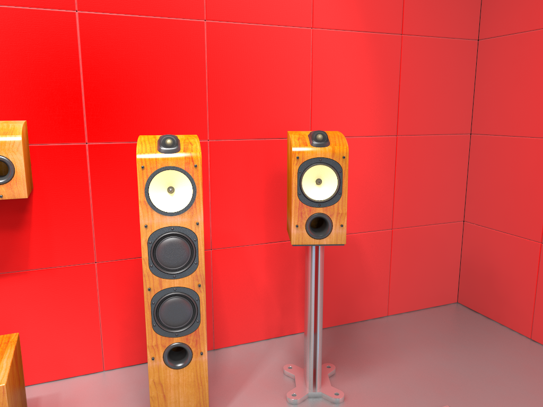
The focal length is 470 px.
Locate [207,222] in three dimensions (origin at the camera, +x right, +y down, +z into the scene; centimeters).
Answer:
(-29, 9, 213)

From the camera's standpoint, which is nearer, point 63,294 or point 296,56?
point 63,294

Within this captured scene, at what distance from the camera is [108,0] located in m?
1.82

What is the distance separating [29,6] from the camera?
172cm

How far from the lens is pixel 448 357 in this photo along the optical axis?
7.17 feet

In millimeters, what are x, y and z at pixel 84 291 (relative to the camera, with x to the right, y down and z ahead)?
(-789, 369, 1979)

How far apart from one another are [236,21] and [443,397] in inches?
69.9

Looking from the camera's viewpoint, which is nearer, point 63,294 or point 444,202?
point 63,294

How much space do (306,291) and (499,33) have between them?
5.50 feet

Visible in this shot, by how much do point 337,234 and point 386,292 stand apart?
102 cm

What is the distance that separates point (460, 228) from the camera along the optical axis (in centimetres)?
272

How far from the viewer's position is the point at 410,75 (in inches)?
94.6

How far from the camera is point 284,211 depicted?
89.3 inches

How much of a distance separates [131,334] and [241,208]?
29.2 inches

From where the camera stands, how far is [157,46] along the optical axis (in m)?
1.92

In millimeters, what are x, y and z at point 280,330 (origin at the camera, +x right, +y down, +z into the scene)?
(47, 643, 2379)

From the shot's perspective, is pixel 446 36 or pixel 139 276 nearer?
pixel 139 276

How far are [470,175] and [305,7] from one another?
132 centimetres

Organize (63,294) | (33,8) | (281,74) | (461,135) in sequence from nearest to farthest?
1. (33,8)
2. (63,294)
3. (281,74)
4. (461,135)

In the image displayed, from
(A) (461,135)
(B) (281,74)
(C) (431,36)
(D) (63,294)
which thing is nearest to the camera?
(D) (63,294)

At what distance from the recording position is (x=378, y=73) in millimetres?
2330

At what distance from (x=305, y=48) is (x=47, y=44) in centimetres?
108

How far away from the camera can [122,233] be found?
2.00m
